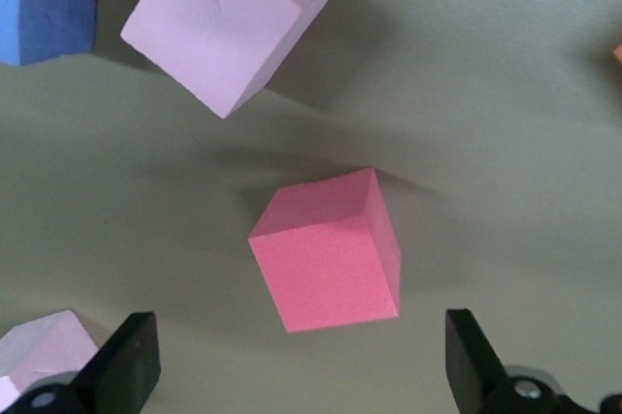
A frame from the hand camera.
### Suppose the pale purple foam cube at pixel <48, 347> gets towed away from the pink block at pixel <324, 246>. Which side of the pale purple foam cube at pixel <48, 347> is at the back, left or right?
right

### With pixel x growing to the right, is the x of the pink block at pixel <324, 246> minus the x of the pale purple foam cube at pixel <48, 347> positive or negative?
positive

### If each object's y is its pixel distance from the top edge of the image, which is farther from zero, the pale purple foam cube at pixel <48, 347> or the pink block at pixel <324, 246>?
the pale purple foam cube

